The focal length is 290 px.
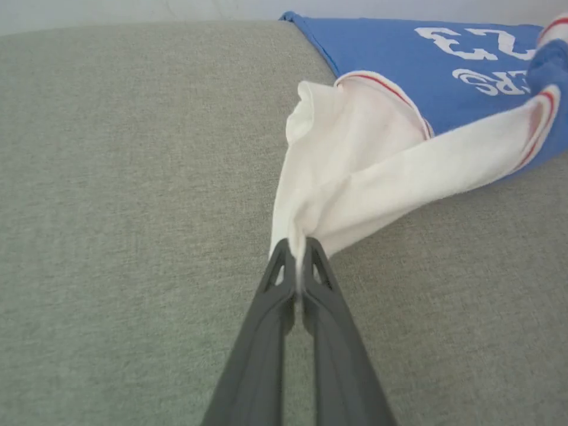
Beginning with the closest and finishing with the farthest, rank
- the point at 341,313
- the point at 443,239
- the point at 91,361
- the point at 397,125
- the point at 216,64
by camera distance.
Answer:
the point at 341,313 → the point at 91,361 → the point at 443,239 → the point at 397,125 → the point at 216,64

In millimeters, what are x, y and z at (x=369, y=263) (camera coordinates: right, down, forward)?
(45, 27, 148)

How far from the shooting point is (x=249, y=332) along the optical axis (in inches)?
2.62

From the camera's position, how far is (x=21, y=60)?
0.241 m

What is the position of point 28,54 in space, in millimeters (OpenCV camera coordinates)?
(-209, -130, 247)

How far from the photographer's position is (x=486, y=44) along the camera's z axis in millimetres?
282

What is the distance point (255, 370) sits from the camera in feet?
0.191

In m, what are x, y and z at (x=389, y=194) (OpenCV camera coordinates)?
(0.047, -0.008, 0.127)

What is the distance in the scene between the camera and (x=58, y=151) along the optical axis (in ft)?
0.603

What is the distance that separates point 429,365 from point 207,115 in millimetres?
197

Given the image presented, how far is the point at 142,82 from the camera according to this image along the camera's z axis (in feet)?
0.728

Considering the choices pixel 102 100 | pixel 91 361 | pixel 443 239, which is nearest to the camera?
pixel 91 361

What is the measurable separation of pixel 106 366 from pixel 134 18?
43.4cm

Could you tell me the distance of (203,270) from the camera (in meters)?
0.145

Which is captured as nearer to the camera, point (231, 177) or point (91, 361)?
point (91, 361)

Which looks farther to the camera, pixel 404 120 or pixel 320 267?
pixel 404 120

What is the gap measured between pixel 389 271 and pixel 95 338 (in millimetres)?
141

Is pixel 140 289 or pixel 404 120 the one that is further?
pixel 404 120

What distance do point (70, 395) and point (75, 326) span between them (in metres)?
0.028

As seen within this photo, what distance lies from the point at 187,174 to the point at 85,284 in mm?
76

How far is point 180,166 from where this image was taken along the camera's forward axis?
0.582 feet

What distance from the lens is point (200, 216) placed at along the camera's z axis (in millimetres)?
160

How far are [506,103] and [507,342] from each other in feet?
0.629
